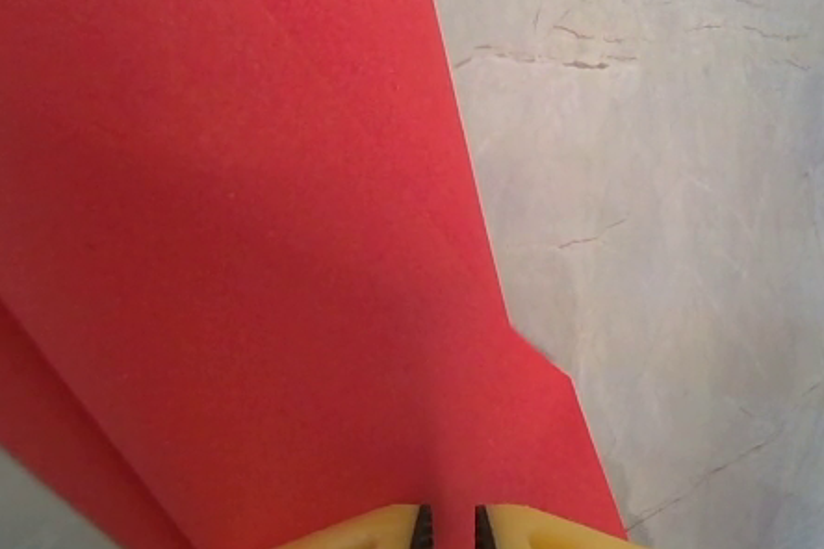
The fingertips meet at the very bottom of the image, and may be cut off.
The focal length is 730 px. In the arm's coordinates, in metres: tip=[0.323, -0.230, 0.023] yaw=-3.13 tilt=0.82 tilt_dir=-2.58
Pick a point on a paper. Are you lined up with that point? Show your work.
Paper: pixel (236, 245)
Spot straight below the gripper: (422, 527)
Offset right in the picture: about -0.026 m
Offset up in the picture: about 0.038 m
Picture right, in the arm's axes = (cos(yaw), sin(yaw)) = (cos(-3.13), sin(-3.13)) = (-1.000, -0.012)
Picture up, in the arm's axes = (-sin(yaw), cos(yaw)) = (0.012, -1.000)
Move = offset right * picture right + offset up * picture up = -0.026 * (-1.000, -0.012) + 0.038 * (0.012, -1.000) = (0.026, -0.038) m
Goal = tip + move = (0.323, -0.230) + (0.026, -0.038) = (0.349, -0.268) m
Length of the move = sqrt(0.026^2 + (-0.038)^2) = 0.046 m
Lined up (within 0.02 m)? 0.046 >= 0.02, so no
